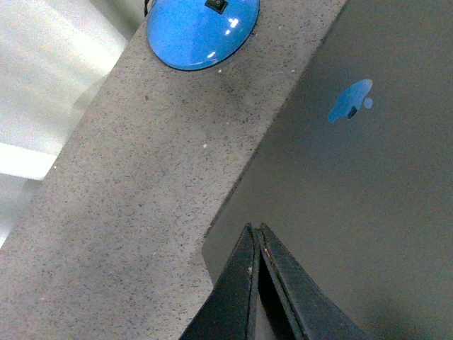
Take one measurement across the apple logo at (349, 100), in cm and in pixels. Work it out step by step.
True size ≈ 2.4 cm
Endpoints: (344, 89), (356, 112)
Apparent size = √((356 − 344)² + (112 − 89)²) = 26 px
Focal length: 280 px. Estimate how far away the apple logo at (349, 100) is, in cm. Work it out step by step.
Depth = focal length × true size / apparent size = 280 × 2.4 / 26 = 25.8 cm
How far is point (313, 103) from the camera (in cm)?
26.6
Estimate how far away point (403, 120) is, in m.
0.235
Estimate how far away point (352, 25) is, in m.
0.271
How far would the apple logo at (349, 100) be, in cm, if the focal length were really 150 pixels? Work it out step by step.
Depth = focal length × true size / apparent size = 150 × 2.4 / 26 = 13.8 cm
